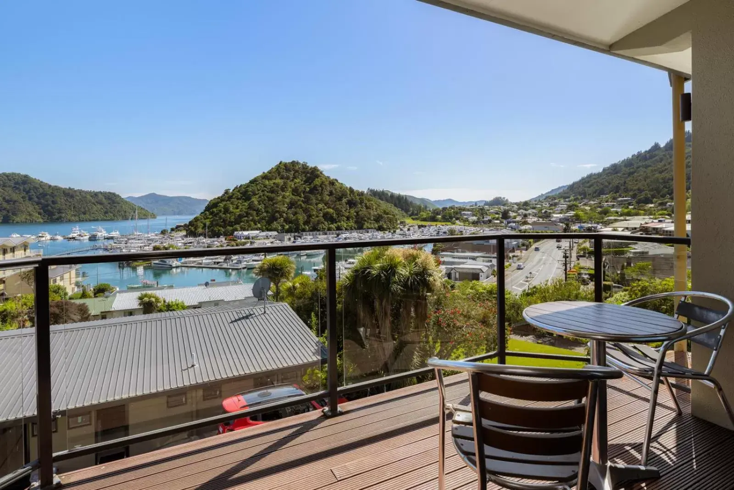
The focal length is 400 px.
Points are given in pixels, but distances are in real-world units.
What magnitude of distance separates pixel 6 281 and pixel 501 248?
3.22m

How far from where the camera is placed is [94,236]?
1341 cm

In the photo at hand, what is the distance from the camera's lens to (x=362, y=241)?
279 centimetres

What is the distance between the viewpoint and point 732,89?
2342mm

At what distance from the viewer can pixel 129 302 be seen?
7.44 ft

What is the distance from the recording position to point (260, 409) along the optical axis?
2.56 meters

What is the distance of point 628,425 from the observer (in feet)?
8.16

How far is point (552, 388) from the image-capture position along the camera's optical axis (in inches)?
44.7

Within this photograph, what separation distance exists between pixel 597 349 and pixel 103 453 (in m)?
2.75

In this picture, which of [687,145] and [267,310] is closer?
[267,310]

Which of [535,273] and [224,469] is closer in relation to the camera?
[224,469]

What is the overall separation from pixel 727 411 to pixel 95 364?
340 centimetres

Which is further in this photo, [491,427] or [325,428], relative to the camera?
[325,428]

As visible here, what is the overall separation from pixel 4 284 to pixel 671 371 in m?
3.36

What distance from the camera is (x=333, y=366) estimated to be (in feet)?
9.00

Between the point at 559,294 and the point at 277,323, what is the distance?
8.28 ft

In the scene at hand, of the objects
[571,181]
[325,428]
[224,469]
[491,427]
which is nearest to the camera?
[491,427]

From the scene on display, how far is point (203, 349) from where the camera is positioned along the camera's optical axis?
2441 mm

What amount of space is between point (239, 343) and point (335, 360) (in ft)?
2.16

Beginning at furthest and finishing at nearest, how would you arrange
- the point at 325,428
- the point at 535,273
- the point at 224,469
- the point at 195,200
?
the point at 195,200
the point at 535,273
the point at 325,428
the point at 224,469

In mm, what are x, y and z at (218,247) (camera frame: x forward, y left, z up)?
(2316, 868, -16)

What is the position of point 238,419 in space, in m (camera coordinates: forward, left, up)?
(2.54, 0.83, -1.12)

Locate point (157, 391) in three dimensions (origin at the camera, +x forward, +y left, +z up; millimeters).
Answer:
(2301, 1219, -848)
